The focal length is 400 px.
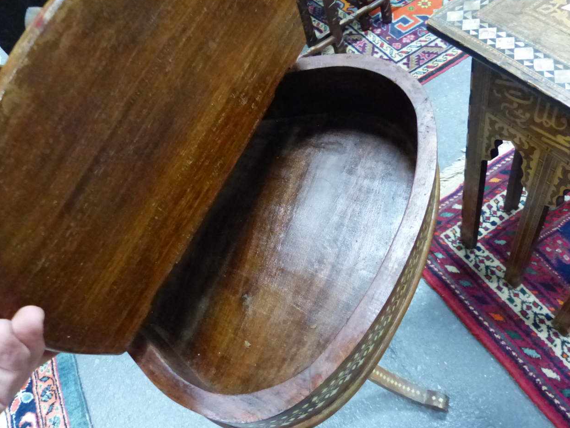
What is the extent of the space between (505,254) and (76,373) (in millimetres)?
1371

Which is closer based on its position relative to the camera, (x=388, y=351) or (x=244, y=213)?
(x=244, y=213)

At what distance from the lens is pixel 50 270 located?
0.45 meters

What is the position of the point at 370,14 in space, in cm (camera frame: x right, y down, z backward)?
(43, -99, -199)

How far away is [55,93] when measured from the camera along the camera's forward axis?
405 millimetres

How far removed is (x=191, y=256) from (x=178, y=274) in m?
0.04

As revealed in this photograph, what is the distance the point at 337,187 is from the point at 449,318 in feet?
2.15

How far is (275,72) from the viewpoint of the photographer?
0.69 meters

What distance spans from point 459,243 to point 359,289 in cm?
77

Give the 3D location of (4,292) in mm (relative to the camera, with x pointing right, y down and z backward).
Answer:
(-291, 82, -412)

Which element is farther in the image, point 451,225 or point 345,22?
point 345,22

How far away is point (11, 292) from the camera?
1.37 ft

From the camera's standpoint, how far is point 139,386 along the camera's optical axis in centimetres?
120

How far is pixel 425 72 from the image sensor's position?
167 cm

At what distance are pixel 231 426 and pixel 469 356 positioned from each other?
821 millimetres

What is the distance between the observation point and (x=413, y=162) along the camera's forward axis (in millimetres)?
658

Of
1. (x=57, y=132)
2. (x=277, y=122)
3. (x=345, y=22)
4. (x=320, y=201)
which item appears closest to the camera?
(x=57, y=132)

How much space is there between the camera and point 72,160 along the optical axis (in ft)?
1.44

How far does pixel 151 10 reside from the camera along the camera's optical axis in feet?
1.56

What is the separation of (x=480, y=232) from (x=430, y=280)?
23 centimetres

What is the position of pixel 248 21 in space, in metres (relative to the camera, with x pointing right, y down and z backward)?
(-0.06, -0.29, -0.61)

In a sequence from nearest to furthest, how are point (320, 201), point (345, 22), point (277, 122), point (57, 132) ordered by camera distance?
1. point (57, 132)
2. point (320, 201)
3. point (277, 122)
4. point (345, 22)

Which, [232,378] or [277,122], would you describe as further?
[277,122]
